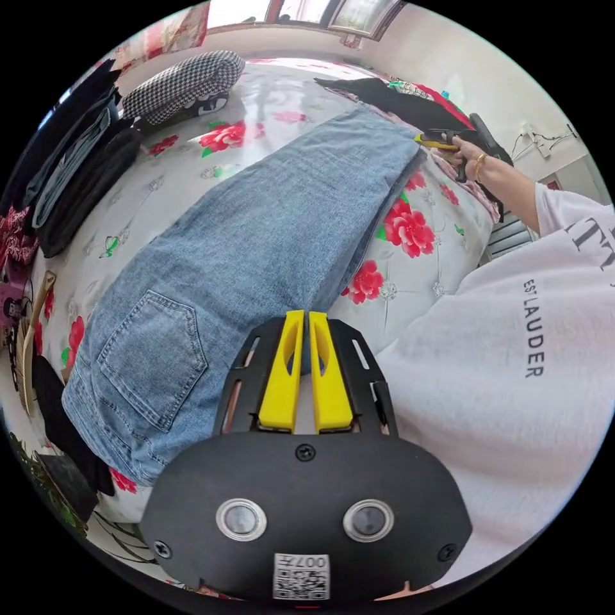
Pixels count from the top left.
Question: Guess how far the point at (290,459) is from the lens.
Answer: 44 mm

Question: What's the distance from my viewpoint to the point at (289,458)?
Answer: 45 mm

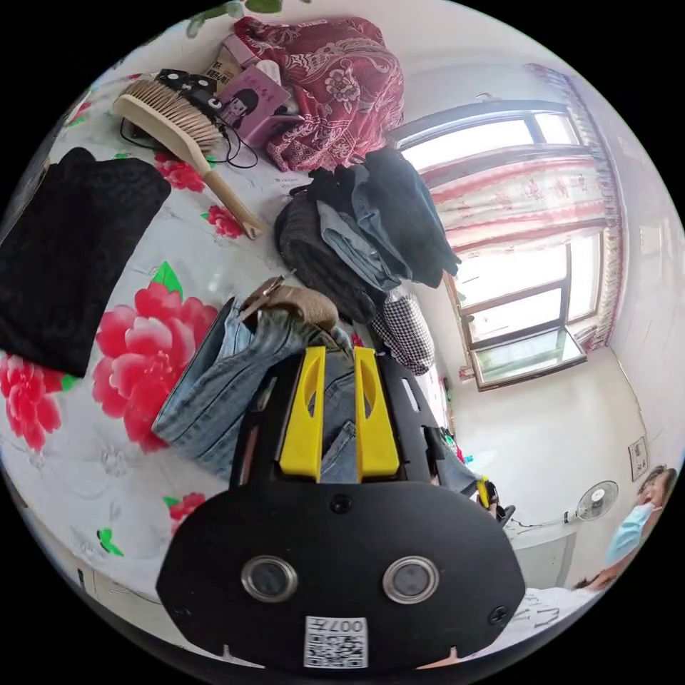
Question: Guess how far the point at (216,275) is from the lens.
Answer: 264 mm

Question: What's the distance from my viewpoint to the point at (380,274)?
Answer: 521 mm

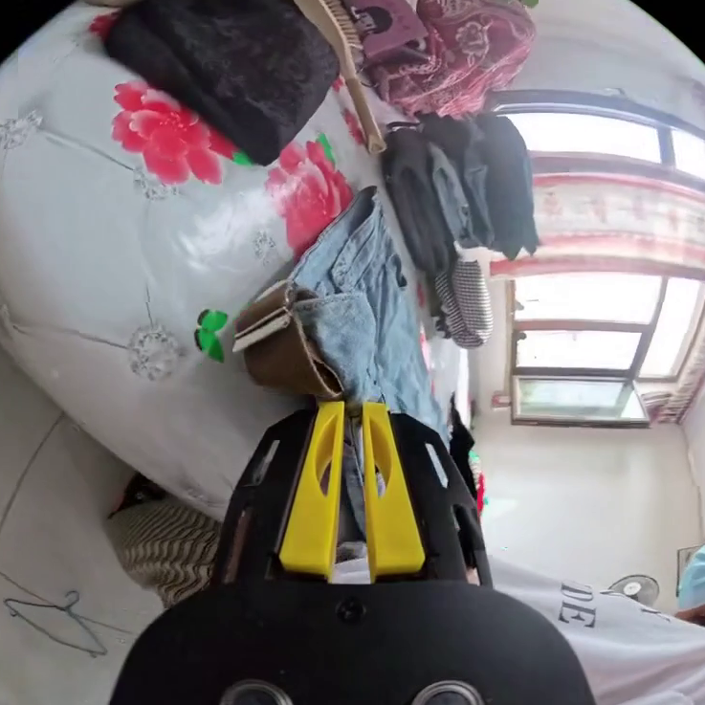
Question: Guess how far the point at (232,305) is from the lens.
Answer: 193 mm

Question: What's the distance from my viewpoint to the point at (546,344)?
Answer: 2336 mm

